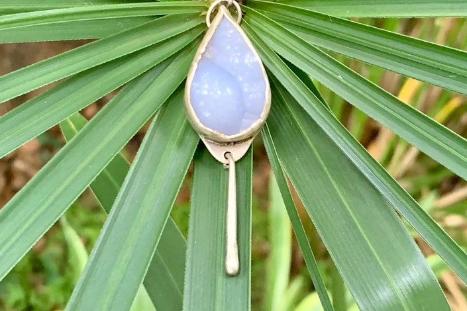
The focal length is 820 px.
(1) I want to know how far the silver dangle rod is from the camera. (in centimetres)
Solution: Approx. 17 centimetres
(2) I want to know how far the surface at <319, 177> is from the camera. (in centimetres)
Solution: Approx. 18 centimetres
(3) I want to know how far the silver bezel setting is from the camera. (in centimetres)
Solution: Approx. 17 centimetres
(4) I want to know how far the pendant near <228, 100> is from the camera. (in centimetres)
Solution: Approx. 17 centimetres
